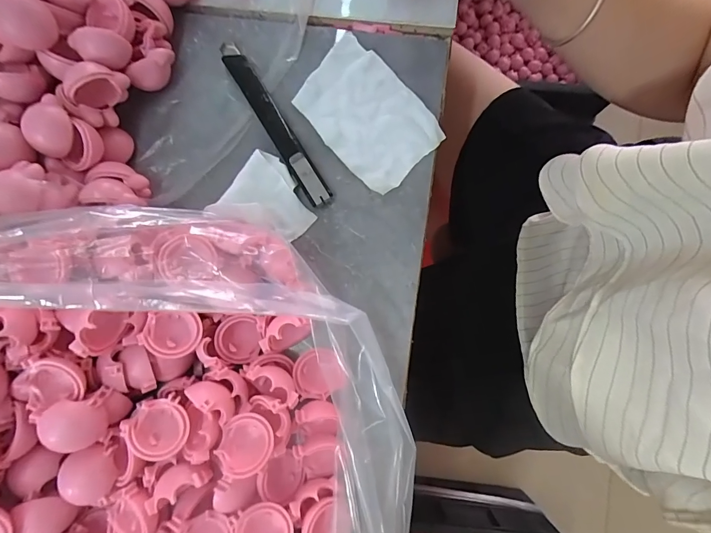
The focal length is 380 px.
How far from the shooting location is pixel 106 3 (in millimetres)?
225

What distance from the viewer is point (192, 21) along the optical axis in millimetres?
266

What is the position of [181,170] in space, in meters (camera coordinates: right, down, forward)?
(-0.117, -0.064, 0.253)

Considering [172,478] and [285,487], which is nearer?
[172,478]

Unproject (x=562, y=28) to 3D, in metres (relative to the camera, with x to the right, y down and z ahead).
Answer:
(0.148, -0.170, 0.268)

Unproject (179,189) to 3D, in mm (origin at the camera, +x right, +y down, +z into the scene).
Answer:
(-117, -51, 250)

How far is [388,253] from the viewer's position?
24.2 cm

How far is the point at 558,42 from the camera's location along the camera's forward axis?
0.284 metres

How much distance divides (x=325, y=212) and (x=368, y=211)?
0.028m

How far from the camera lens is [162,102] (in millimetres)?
258

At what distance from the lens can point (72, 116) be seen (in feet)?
0.721

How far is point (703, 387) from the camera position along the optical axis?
0.182 meters

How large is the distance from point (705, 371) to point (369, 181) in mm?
202

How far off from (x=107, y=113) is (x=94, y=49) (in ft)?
0.115

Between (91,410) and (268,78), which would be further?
(268,78)

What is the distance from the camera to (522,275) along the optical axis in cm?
39.3

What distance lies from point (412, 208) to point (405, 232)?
0.054ft

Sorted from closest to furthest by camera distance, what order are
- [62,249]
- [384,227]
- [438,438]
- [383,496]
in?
[62,249], [383,496], [384,227], [438,438]

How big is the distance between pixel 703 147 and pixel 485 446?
390 mm

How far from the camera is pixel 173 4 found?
25.7 centimetres

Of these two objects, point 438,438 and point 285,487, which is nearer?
point 285,487

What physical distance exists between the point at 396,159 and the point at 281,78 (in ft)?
0.320

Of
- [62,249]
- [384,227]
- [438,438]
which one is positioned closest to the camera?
[62,249]
